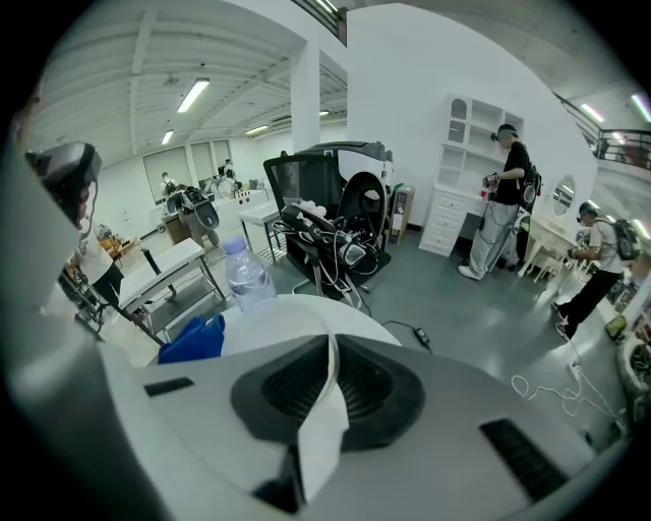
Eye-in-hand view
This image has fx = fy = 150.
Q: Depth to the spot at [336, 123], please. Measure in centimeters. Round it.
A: around 353 centimeters
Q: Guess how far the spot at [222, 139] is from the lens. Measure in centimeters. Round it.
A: around 400 centimeters
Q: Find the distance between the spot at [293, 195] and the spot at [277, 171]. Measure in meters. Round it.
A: around 0.16 meters
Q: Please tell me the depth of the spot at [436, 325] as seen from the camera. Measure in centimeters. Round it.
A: around 95 centimeters
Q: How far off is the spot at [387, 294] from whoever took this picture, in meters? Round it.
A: around 1.21 meters
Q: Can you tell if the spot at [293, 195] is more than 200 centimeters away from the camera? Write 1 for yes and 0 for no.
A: 0
